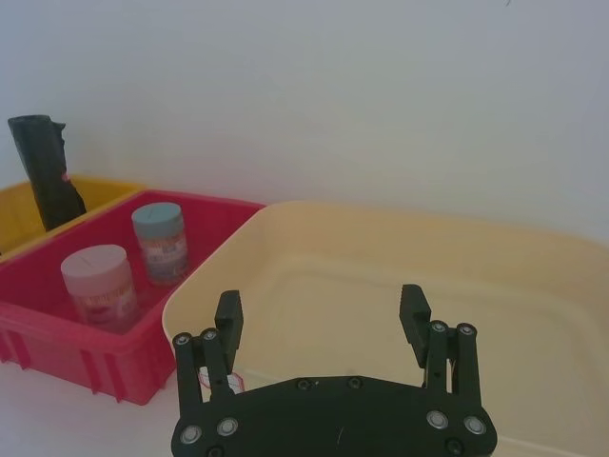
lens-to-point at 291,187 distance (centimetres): 45.9
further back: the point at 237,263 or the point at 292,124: point at 292,124
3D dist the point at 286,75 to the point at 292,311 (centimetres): 25.1
